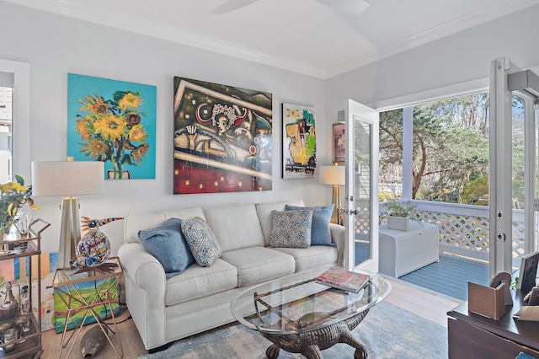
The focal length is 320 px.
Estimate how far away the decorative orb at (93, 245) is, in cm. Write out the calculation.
Endpoints: (76, 248), (110, 248)
True size: about 24.2 cm
Size in the image = 110 - 76 = 34 px
Depth = focal length * true size / size in the image = 320 * 24.2 / 34 = 227.8 cm
